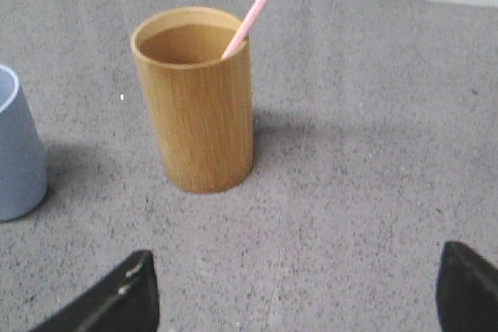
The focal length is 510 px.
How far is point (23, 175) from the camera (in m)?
0.378
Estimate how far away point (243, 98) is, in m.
0.371
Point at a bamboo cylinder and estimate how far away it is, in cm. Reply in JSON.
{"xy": [198, 93], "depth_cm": 34.7}
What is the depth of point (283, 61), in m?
0.567
